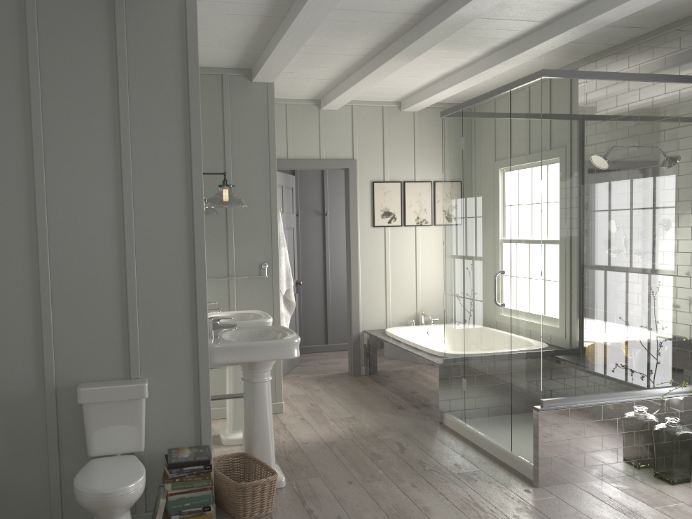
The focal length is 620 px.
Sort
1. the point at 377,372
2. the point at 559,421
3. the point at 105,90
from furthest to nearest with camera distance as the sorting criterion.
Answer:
the point at 377,372
the point at 559,421
the point at 105,90

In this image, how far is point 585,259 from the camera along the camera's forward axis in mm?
3690

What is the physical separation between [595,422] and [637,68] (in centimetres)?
248

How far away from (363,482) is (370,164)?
3.49 metres

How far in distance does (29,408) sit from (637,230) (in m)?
3.48

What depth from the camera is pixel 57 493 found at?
9.56ft

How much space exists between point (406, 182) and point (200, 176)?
363cm

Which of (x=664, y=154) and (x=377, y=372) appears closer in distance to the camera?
(x=664, y=154)

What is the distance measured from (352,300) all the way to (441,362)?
1655 millimetres

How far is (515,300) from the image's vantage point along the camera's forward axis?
12.7 feet

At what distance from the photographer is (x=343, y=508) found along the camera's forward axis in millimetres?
3330

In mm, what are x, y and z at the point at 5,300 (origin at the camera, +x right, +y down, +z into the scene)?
(-1610, 192, 2819)

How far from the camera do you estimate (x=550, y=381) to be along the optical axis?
3654 millimetres

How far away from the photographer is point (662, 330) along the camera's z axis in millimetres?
3881

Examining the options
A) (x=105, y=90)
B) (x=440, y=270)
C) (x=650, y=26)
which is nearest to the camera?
(x=105, y=90)

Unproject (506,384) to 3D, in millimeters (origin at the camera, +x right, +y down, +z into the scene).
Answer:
(1006, 793, 3990)

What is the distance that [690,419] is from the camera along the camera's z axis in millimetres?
3918

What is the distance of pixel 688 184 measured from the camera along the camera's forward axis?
3.89 metres

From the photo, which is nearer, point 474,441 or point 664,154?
point 664,154

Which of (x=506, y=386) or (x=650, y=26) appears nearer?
(x=506, y=386)

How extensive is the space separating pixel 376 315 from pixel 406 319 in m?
0.34

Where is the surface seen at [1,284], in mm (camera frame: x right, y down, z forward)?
(-1628, 119, 2810)

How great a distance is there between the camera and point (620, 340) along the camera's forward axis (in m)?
3.79
